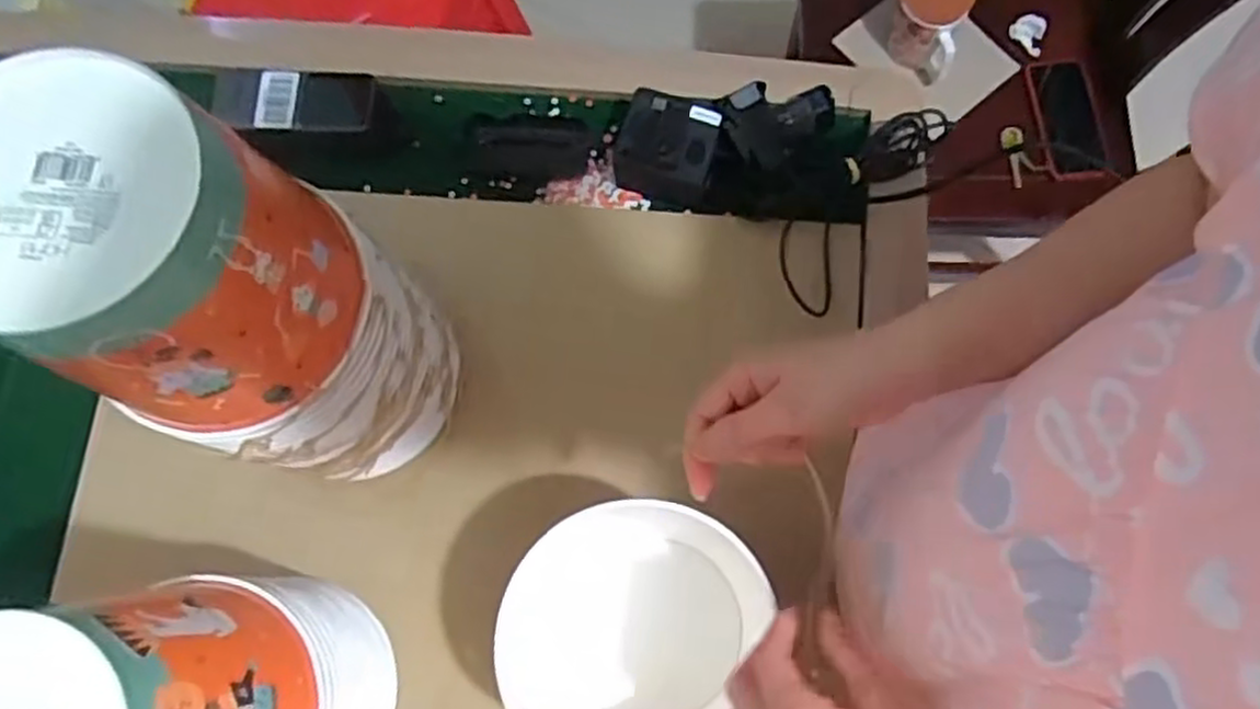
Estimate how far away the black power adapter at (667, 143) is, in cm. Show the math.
Opposite edges: (680, 96), (658, 206)
Actual size ≈ 9.2 cm
Size in the image = √((680 - 658)² + (206 - 96)²) = 112 px
Focal length ≈ 790 px
Distance = focal length · actual size / size in the image = 790 · 9.2 / 112 = 64.9 cm
